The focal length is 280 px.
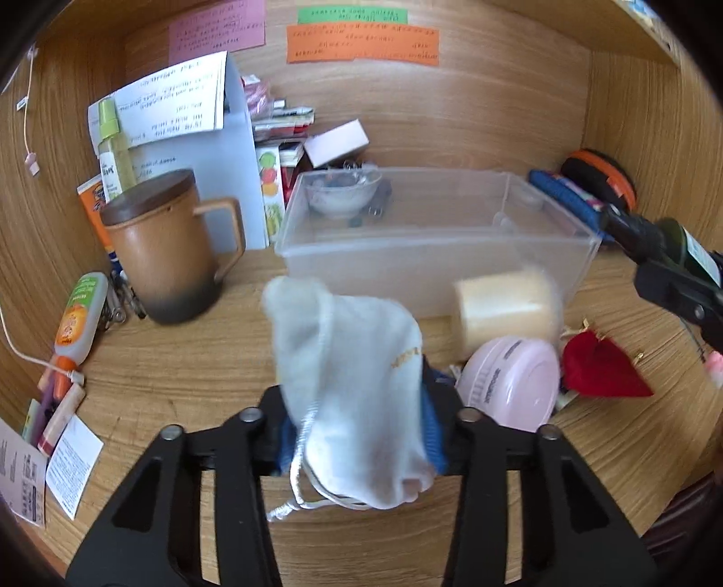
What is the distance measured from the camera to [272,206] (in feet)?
0.917

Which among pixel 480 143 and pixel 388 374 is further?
pixel 480 143

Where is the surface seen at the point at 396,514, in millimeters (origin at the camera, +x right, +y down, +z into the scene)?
(17, 112, 106)

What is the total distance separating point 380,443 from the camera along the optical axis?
7.9 centimetres

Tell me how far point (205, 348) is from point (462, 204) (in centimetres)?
31.1

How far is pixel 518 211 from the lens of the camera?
285 mm

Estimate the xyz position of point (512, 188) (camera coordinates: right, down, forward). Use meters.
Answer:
(0.184, -0.127, 0.285)

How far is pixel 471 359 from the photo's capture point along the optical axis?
4.77 inches

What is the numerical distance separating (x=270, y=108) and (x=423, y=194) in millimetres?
203

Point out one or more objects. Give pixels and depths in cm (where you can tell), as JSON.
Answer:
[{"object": "brown lidded mug", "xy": [167, 244], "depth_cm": 16.3}, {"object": "bottle", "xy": [669, 244]}, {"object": "pink round case", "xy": [511, 389], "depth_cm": 10.6}, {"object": "white drawstring pouch", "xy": [357, 384], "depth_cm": 8.1}, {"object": "clear plastic bin", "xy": [434, 235]}, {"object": "red heart pouch", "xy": [601, 370]}]

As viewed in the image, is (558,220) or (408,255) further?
(558,220)

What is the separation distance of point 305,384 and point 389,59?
399 millimetres

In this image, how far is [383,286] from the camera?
0.184 meters

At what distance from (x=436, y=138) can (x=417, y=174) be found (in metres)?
0.136

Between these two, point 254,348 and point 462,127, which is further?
point 462,127

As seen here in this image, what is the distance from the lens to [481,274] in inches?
7.37

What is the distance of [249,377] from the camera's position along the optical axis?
0.171 meters

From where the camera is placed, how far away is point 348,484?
0.071 metres
